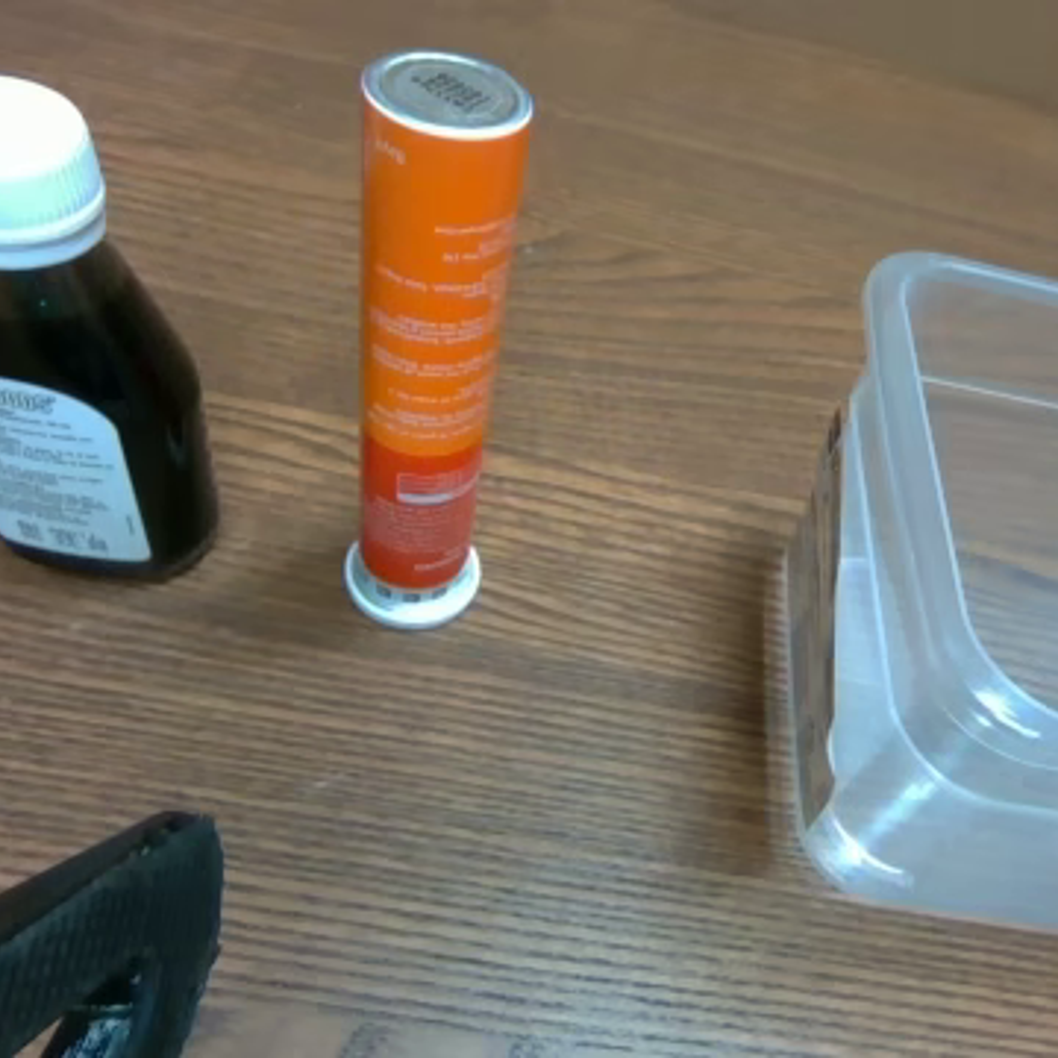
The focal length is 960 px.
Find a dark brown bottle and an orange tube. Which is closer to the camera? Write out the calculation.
Dark brown bottle: pixel (60, 377), depth: about 18.3 cm
Orange tube: pixel (445, 107), depth: about 15.0 cm
Depths: 15.0 < 18.3
Closer: orange tube
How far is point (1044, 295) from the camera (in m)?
0.23
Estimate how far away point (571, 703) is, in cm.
24.1
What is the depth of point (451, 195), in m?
0.15
